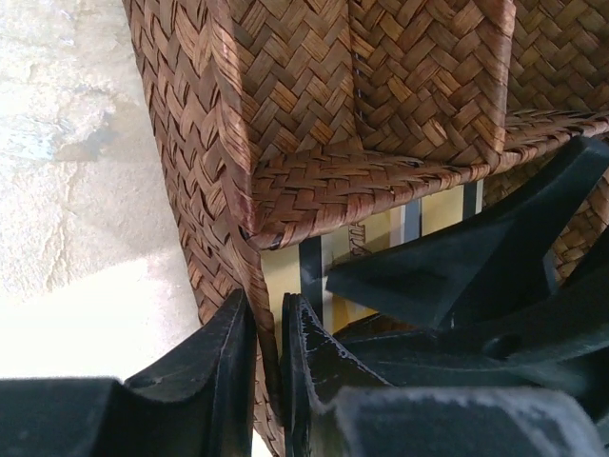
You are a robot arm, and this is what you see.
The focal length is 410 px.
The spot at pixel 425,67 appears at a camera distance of 161 mm.
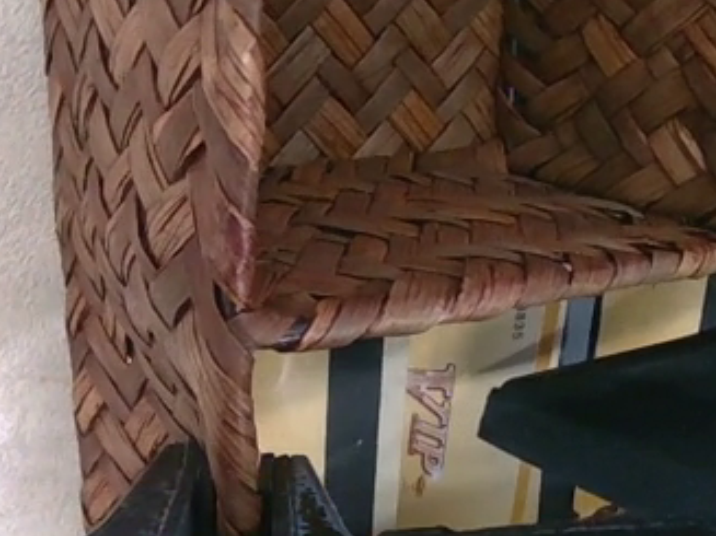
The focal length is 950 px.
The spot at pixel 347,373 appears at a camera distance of 196 mm.
